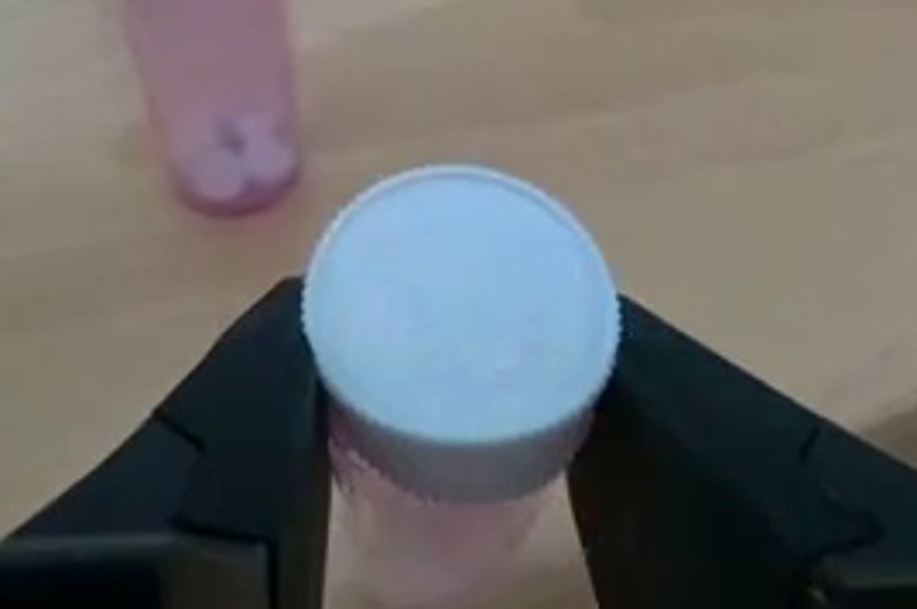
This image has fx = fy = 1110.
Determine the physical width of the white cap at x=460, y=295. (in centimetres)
2.5 centimetres

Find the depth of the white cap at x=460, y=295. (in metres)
0.091 metres

